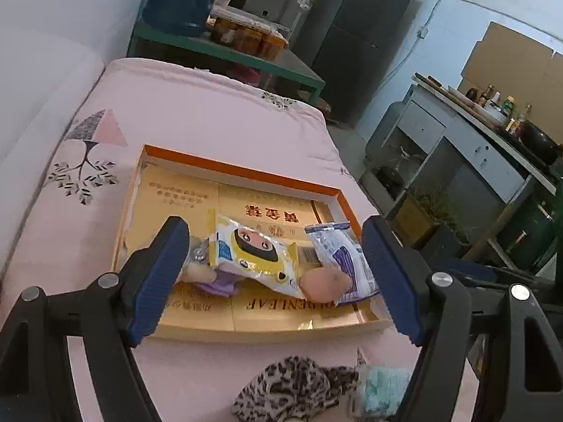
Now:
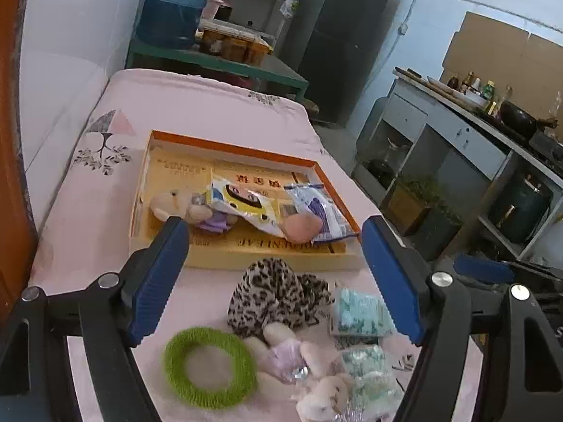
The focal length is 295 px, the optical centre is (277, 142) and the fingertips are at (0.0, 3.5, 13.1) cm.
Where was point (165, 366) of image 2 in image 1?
out of view
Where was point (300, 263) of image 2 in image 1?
[321, 334]
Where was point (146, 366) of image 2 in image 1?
out of view
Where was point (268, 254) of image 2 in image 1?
[286, 331]
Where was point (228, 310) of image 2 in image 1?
[235, 402]
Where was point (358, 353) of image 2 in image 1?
out of view
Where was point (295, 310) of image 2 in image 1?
[317, 406]
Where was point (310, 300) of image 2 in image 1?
[336, 393]
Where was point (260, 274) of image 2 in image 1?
[281, 380]
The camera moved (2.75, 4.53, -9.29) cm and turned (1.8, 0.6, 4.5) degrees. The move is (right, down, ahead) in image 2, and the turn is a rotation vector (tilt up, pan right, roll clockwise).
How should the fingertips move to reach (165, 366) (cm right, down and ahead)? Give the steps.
Same point in image 1: out of view, so can't triangulate
Estimated depth ≈ 16.6 cm
Right of the camera ≈ -8.6 cm
Down from the camera ≈ 17.3 cm
From the fingertips = (right, down, depth) - fingertips = (-8.6, 17.3, 16.6) - (0.0, 3.5, 13.1) = (-8.6, 13.8, 3.5) cm
Between the fingers? no
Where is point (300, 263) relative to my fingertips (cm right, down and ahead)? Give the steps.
Same point in image 1: (321, 334)
Lens distortion: too large to triangulate
Estimated depth ≈ 32.2 cm
Right of the camera ≈ 2.6 cm
Down from the camera ≈ 14.0 cm
From the fingertips = (right, down, depth) - fingertips = (2.6, 14.0, 32.2) - (0.0, 3.5, 13.1) = (2.6, 10.5, 19.1) cm
Between the fingers? no
